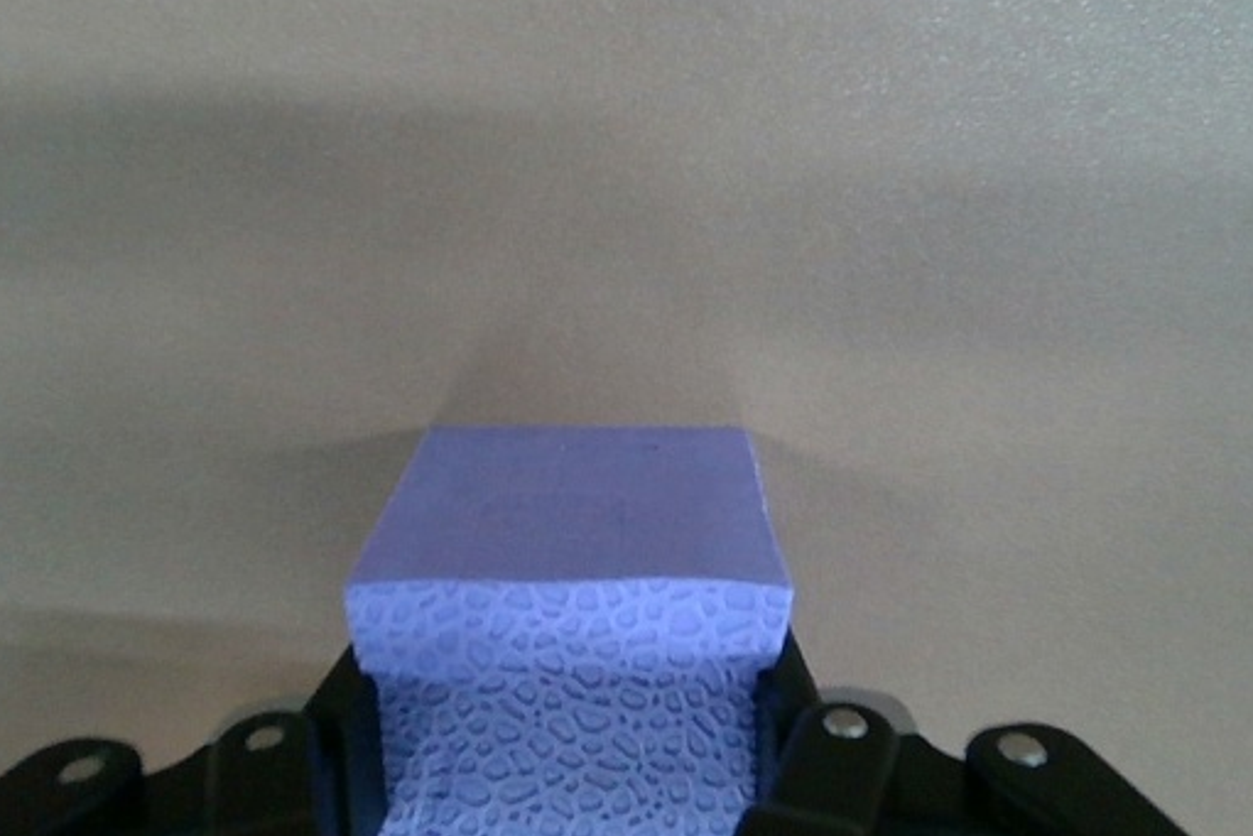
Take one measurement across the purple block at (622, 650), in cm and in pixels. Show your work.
Actual size ≈ 5.7 cm
Endpoints: (356, 650), (778, 650)
Apparent size = 778 - 356 = 422 px
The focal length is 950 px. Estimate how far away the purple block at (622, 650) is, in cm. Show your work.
Distance from the camera = focal length · actual size / apparent size = 950 · 5.7 / 422 = 12.8 cm
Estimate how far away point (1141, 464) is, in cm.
18.1
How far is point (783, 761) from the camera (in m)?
0.106
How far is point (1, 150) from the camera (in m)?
0.169
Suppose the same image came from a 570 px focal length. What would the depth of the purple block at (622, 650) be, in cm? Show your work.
Distance from the camera = focal length · actual size / apparent size = 570 · 5.7 / 422 = 7.7 cm
